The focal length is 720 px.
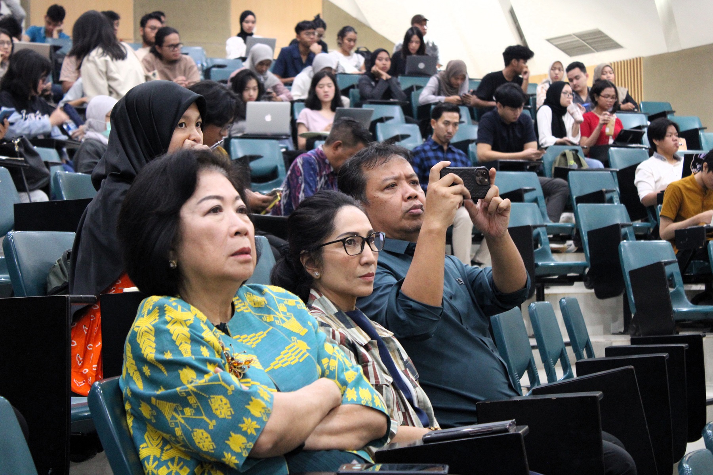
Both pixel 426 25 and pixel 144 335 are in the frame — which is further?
pixel 426 25

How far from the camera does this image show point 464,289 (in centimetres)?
196

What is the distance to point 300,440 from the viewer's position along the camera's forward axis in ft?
3.67

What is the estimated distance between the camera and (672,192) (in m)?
4.50

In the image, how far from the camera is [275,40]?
25.2 feet

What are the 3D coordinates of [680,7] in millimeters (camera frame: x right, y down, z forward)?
(3920, -2780, 8656)

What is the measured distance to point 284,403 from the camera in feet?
3.62

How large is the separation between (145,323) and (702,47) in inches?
374

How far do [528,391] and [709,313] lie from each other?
1.87 m

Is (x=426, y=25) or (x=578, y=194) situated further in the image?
(x=426, y=25)

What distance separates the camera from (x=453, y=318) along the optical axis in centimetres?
183

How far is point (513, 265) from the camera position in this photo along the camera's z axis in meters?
1.86

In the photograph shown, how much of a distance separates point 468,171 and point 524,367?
0.93m

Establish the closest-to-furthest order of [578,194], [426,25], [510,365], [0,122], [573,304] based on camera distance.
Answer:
[510,365] < [573,304] < [0,122] < [578,194] < [426,25]

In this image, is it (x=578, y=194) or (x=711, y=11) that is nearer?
(x=578, y=194)

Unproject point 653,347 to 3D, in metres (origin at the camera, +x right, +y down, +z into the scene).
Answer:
(0.97, 0.36, 2.33)

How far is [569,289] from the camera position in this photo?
14.7 feet

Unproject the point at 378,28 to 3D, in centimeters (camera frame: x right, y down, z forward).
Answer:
(39, -370, 1266)

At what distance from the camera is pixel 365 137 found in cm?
354

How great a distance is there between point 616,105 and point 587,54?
2770mm

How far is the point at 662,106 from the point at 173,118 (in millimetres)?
8148

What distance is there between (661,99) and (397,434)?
30.9ft

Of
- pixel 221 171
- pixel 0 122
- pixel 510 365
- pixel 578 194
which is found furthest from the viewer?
pixel 578 194
